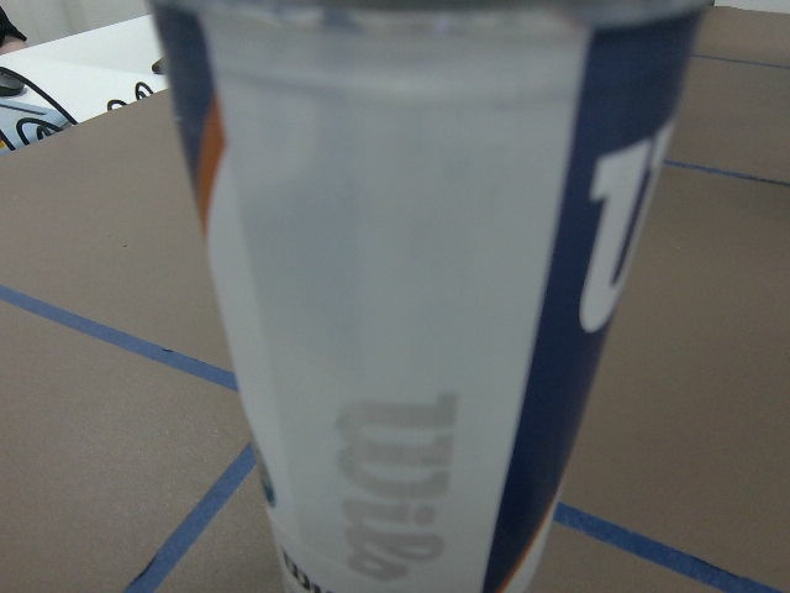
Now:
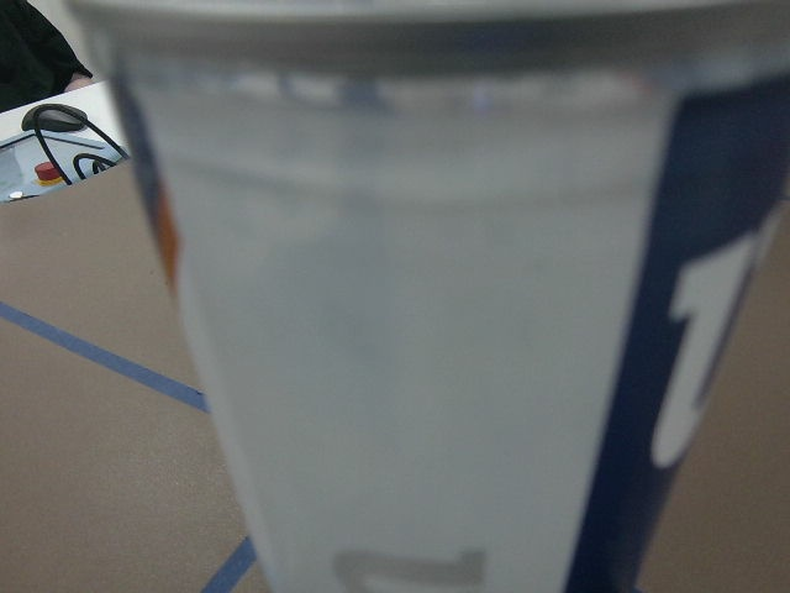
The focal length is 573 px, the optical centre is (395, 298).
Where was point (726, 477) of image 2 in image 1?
[656, 411]
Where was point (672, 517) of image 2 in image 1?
[608, 445]
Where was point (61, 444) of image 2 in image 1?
[29, 399]
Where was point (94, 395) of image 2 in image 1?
[59, 354]
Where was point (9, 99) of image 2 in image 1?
out of view
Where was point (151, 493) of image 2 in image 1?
[123, 442]
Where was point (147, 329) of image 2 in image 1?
[109, 290]
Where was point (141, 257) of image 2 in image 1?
[97, 221]
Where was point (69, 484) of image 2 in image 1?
[41, 437]
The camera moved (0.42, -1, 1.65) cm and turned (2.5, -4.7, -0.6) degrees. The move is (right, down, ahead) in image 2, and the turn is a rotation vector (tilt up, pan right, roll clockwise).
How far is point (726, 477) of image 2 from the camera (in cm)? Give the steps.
Same point in image 1: (656, 411)
Lens distortion: small
With the camera's turn undone = (656, 411) rotated by (-2.5, 4.7, 0.6) degrees = (717, 446)
Parallax in y = 446 - 477 = -31 px
Pixels from centre = 446 - 298 = 148 px
Depth = (focal length · move down - pixels from centre · move ahead) / parallax = (573 · (-1) - 148 · 1.65) / (-31) = (-573 - 244.2) / (-31) = -817.2 / (-31) = 26.4 cm
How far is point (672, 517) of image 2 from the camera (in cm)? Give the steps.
Same point in image 1: (608, 445)
Lens distortion: small
With the camera's turn undone = (608, 445) rotated by (-2.5, 4.7, 0.6) degrees = (665, 480)
Parallax in y = 480 - 517 = -37 px
Pixels from centre = 480 - 298 = 182 px
Depth = (focal length · move down - pixels from centre · move ahead) / parallax = (573 · (-1) - 182 · 1.65) / (-37) = (-573 - 300.3) / (-37) = -873.3 / (-37) = 23.6 cm
